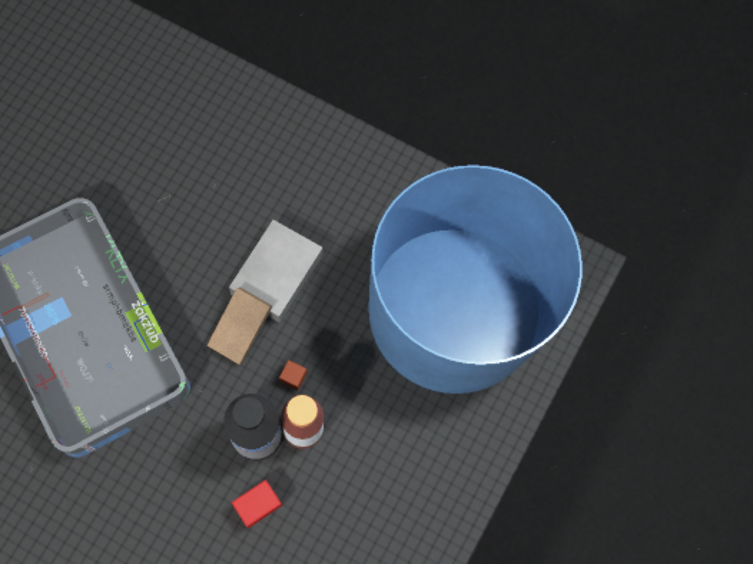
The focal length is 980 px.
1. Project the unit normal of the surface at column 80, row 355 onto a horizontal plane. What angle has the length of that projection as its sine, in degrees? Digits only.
0
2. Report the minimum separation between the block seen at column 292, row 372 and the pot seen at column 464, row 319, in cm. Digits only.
8
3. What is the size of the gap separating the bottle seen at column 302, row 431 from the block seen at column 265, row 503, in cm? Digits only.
5
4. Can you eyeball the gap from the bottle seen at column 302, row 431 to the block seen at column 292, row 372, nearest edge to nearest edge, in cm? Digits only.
2
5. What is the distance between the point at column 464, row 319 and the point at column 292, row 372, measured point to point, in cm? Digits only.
20
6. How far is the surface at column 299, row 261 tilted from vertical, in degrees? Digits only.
90
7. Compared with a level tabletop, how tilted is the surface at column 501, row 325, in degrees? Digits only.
0
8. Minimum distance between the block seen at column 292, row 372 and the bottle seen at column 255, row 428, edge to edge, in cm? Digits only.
4
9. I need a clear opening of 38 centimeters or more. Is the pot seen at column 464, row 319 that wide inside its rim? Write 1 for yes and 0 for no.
0
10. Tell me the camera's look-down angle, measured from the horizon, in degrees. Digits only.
71
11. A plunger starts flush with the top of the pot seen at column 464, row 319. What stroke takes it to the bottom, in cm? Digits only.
16
